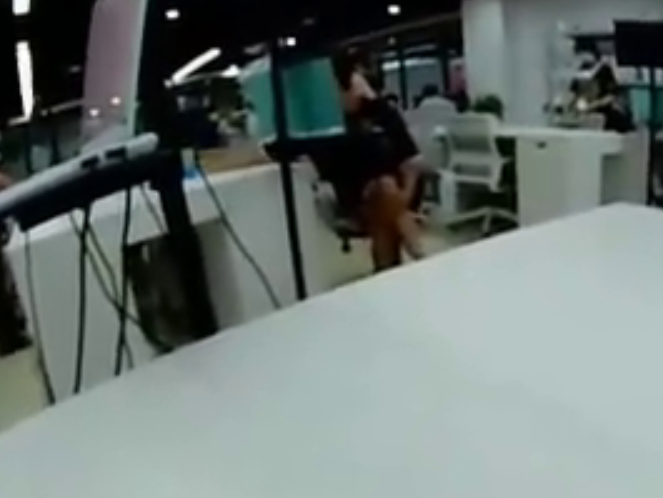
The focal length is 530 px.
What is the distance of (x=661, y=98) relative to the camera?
10.891 ft

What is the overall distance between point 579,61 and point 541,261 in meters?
5.362

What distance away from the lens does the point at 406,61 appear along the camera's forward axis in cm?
578.8

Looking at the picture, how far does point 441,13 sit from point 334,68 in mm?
4715

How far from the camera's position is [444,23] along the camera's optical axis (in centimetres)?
566.5

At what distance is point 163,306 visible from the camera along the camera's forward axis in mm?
1961

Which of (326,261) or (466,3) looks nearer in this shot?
(326,261)

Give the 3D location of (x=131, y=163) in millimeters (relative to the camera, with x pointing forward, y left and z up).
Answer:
(468, 185, 87)

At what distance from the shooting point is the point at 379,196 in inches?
83.88

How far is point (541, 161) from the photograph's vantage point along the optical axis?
313.3 centimetres

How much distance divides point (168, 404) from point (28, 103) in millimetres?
5236

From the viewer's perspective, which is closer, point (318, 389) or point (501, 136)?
point (318, 389)

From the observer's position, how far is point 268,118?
1.754 meters

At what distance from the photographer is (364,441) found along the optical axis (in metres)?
0.272

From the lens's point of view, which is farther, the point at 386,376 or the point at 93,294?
the point at 93,294

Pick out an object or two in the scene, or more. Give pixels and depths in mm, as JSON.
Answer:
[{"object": "desk", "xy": [576, 426], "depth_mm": 254}]

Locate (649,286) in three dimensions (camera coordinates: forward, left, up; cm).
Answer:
(44.4, -30.1, -2.2)

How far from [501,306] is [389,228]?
5.685 feet
